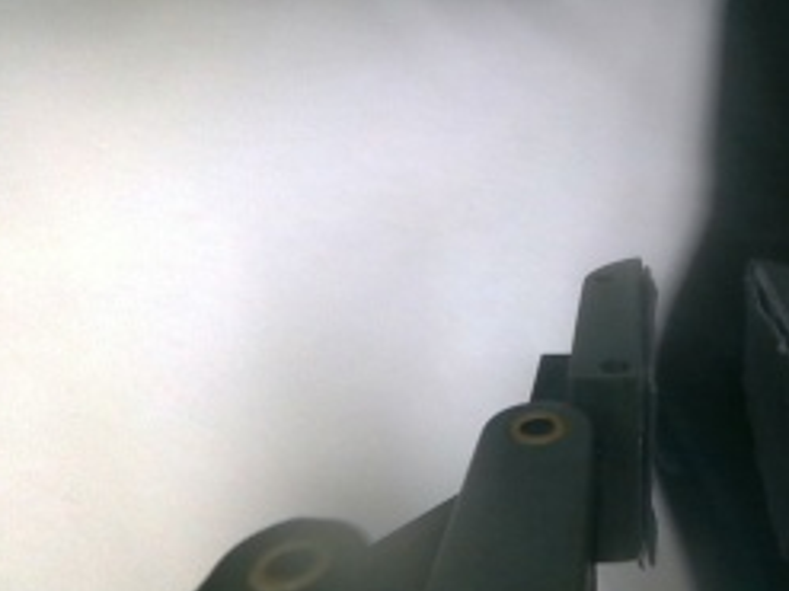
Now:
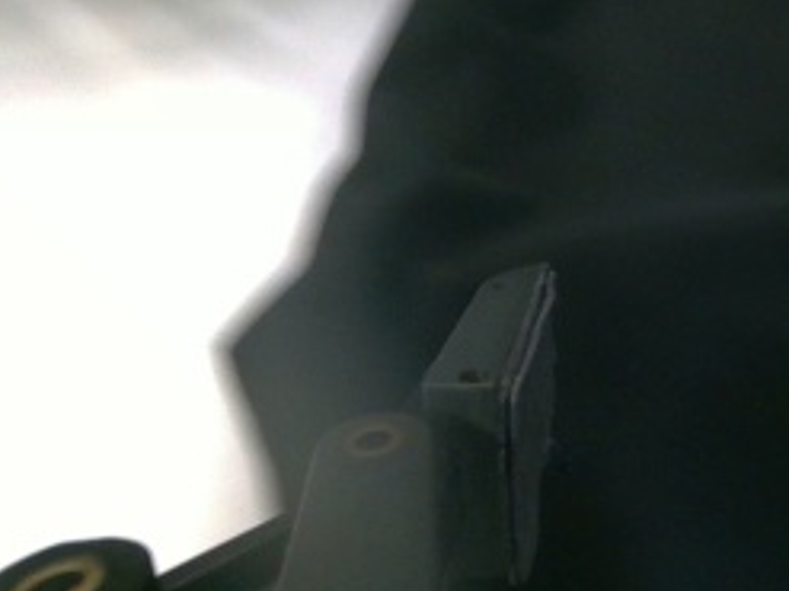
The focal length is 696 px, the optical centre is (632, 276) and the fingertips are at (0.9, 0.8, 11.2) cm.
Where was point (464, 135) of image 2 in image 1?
out of view
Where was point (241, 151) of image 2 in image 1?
[551, 136]
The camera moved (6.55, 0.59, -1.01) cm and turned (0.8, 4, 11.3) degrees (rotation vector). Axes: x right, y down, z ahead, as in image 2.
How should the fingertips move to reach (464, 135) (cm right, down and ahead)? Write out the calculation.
In image 1: out of view, so can't triangulate
Depth ≈ 17.6 cm
Right of the camera = (x - centre x) · depth / focal length = (464 - 632) · 17.6 / 696 = -4.2 cm
Down from the camera = (y - centre y) · depth / focal length = (135 - 276) · 17.6 / 696 = -3.6 cm
Offset = (right, down, depth) - fingertips = (-4.2, -3.6, 17.6) - (0.9, 0.8, 11.2) = (-5.1, -4.4, 6.4) cm
If I closed now, would that point be between the fingertips? no
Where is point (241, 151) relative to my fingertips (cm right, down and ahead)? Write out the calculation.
In image 1: (551, 136)
Lens distortion: small
Without the rotation = (551, 136) rotated by (-0.8, -4, -11.3) degrees = (477, 168)
Shift in x = 477 - 241 = 236 px
Pixels from centre = 477 - 632 = -155 px
Depth = (focal length · move right - pixels from centre · move ahead) / shift = (696 · 6.55 - (-155) · (-1.01)) / 236 = (4558.8 - 156.55) / 236 = 4402.25 / 236 = 18.7 cm
Right of the camera ≈ -10.7 cm
Down from the camera ≈ -3.4 cm
Offset = (right, down, depth) - fingertips = (-10.7, -3.4, 18.7) - (0.9, 0.8, 11.2) = (-11.6, -4.2, 7.5) cm
If I closed now, would that point be between the fingertips? no
